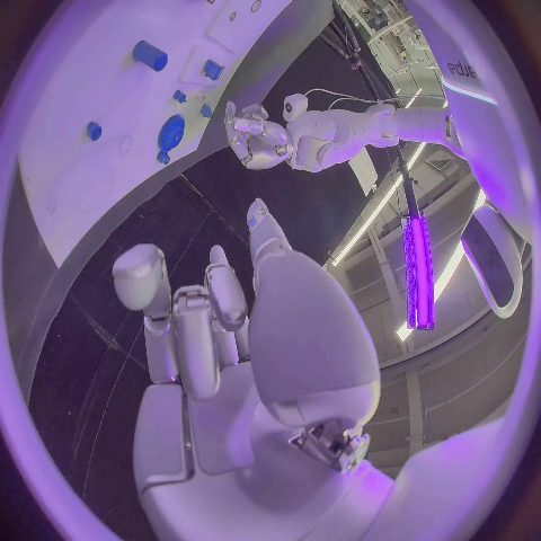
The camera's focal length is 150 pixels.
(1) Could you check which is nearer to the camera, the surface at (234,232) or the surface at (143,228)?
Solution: the surface at (143,228)
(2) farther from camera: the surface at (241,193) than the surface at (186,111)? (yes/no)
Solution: yes
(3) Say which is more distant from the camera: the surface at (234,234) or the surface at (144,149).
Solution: the surface at (234,234)
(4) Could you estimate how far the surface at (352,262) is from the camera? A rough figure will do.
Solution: 2983 mm
